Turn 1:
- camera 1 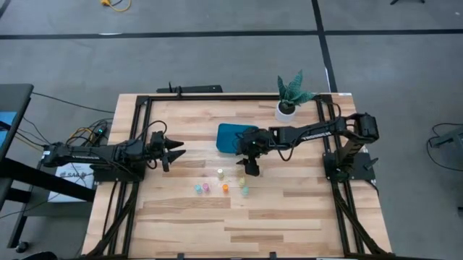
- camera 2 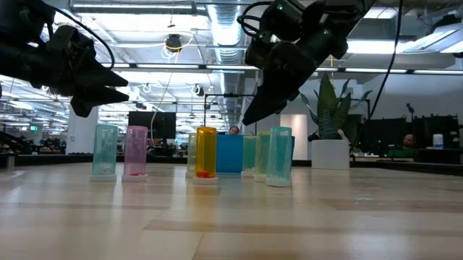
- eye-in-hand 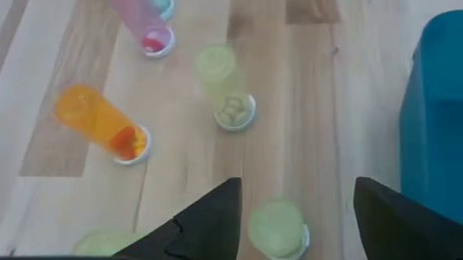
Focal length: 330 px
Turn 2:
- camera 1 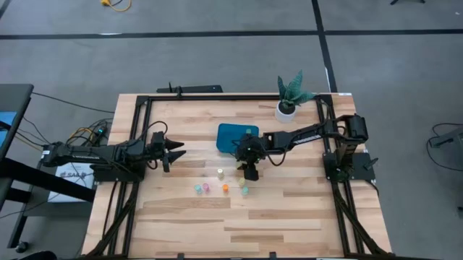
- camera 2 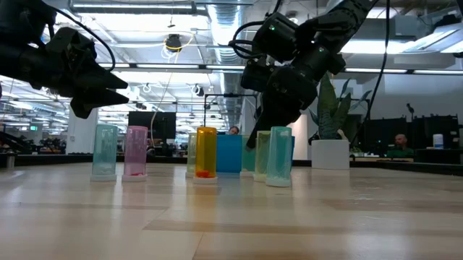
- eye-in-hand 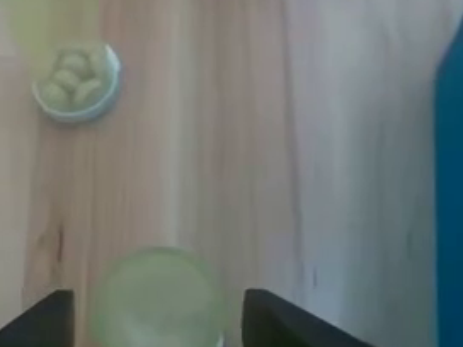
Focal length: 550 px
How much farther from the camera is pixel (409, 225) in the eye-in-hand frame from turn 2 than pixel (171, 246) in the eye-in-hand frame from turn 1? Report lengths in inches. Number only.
3.9
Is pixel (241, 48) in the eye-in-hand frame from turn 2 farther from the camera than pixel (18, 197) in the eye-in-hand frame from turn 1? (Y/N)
N
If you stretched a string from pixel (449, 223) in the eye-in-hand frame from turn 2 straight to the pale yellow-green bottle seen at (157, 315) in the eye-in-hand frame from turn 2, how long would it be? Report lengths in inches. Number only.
3.0
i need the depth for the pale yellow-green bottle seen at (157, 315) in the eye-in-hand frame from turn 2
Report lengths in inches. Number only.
5.7
